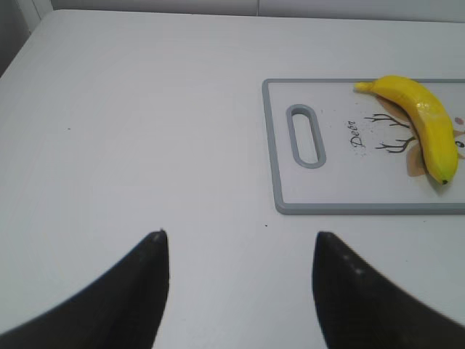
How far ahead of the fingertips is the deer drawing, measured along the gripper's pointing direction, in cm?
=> 37.5
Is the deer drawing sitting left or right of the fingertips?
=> right
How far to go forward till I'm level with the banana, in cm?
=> 33.2
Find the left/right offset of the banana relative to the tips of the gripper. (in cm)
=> right 23.3
